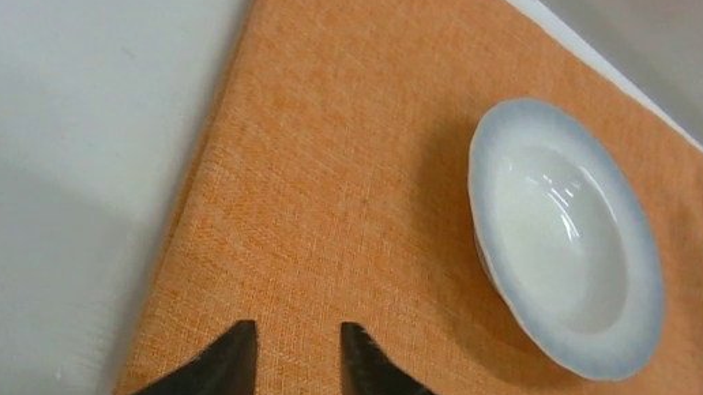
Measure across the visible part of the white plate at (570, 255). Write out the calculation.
Real size ≈ 18.1 cm
Edges: (496, 105), (632, 375)
Size in pixels = √((632 − 496)² + (375 − 105)²) = 302 px
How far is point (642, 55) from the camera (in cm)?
52.8
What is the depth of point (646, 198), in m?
0.45
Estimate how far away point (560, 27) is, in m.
0.49
